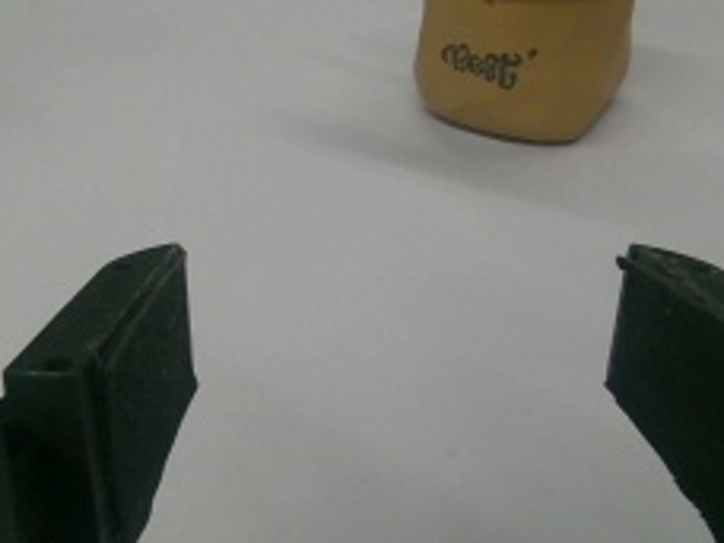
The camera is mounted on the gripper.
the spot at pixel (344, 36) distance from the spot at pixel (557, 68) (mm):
155
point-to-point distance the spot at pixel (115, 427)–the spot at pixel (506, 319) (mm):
152
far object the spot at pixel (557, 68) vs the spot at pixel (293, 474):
spot at pixel (557, 68)
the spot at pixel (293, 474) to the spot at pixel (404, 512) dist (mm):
31
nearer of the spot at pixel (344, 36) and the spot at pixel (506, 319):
spot at pixel (506, 319)
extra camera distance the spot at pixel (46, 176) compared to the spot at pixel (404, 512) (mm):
133
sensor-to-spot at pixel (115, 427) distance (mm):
73
